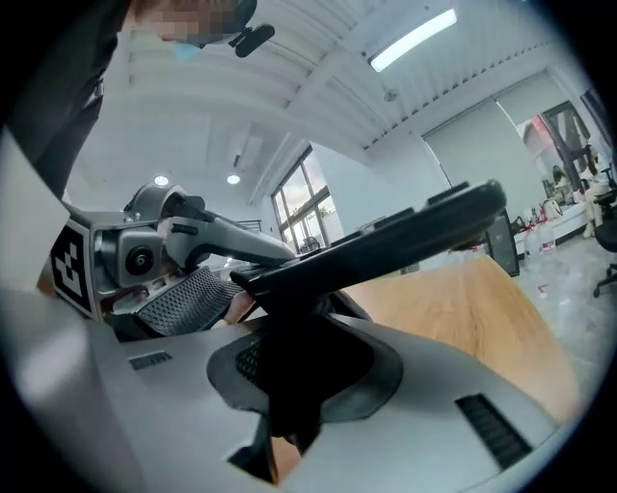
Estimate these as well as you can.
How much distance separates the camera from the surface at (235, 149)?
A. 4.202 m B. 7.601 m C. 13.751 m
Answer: A
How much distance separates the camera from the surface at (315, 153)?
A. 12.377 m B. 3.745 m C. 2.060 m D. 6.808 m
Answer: B
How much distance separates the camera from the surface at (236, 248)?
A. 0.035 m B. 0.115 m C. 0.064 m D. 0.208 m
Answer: B
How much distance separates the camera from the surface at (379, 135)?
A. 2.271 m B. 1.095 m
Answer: A
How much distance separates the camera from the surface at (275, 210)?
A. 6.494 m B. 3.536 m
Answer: A
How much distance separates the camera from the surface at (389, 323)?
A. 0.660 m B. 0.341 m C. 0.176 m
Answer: B
